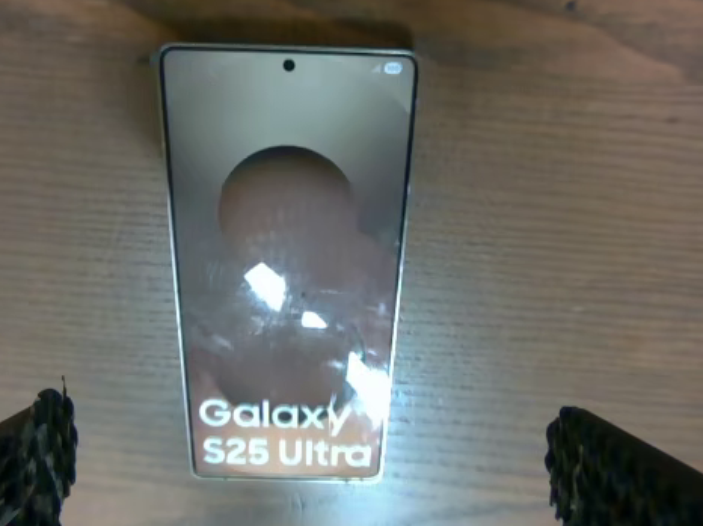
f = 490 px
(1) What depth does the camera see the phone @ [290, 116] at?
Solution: 148mm.
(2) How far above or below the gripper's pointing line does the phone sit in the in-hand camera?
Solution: Up 46mm.
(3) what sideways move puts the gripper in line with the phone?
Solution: Left 9mm.
